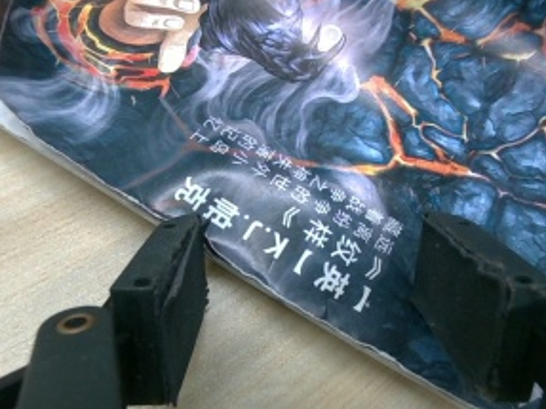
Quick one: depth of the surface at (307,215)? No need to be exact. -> about 10 centimeters
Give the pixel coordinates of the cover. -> (465,107)
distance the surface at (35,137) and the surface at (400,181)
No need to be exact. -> about 9 centimeters
